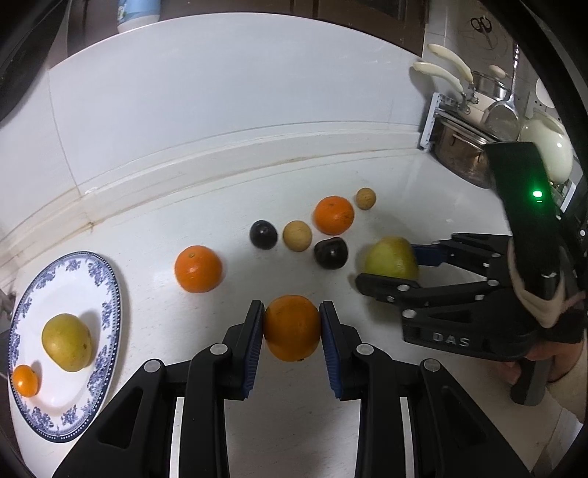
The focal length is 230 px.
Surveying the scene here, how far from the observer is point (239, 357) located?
0.246ft

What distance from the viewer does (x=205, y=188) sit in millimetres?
294

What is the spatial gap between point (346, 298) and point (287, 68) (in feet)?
1.04

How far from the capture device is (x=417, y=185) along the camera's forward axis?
34.1 centimetres

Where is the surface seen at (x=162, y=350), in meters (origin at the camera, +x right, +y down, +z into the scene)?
(-0.100, 0.078, 0.141)

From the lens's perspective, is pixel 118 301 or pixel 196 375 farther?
pixel 118 301

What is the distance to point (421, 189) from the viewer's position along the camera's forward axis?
1.093ft

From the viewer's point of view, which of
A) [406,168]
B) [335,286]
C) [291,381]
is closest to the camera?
[291,381]

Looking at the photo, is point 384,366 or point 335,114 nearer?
point 384,366

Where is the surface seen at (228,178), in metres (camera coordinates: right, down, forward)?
(-0.093, -0.104, 0.312)

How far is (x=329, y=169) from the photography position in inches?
13.61

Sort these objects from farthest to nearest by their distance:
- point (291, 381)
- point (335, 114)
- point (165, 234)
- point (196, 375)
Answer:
point (335, 114), point (165, 234), point (291, 381), point (196, 375)

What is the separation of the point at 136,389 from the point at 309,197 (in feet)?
0.89

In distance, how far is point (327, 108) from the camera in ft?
1.08

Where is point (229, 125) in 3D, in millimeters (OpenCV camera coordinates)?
(-89, -177, 279)

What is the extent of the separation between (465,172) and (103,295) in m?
0.67

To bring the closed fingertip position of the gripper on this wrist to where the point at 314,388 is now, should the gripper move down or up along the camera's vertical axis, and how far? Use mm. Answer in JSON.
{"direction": "down", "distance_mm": 60}

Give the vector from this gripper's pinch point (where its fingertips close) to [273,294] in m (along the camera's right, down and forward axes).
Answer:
(-0.015, 0.002, 0.055)

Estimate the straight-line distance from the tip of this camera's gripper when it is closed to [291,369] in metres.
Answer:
0.05

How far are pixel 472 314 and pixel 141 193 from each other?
36.8cm

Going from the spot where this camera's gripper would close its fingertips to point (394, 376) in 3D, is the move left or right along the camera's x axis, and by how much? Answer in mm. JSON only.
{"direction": "right", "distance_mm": 34}

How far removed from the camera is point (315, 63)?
26.0cm

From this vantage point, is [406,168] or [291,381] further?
[406,168]

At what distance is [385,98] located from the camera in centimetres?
36.2

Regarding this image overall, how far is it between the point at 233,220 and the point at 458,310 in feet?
0.75

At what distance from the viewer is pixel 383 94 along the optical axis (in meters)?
0.35

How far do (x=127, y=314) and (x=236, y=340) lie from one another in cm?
14.4
